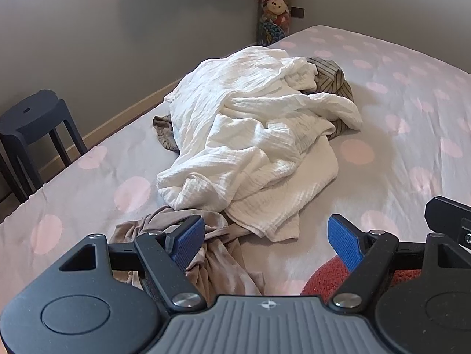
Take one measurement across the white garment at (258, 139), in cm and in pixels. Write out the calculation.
Physical span ≈ 32.1 cm
Opposite edges: (170, 111), (337, 164)
Apparent span = sqrt((337 - 170)^2 + (164 - 111)^2) = 175 px
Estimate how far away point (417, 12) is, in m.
1.615
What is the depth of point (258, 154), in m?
0.403
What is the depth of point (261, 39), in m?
2.200
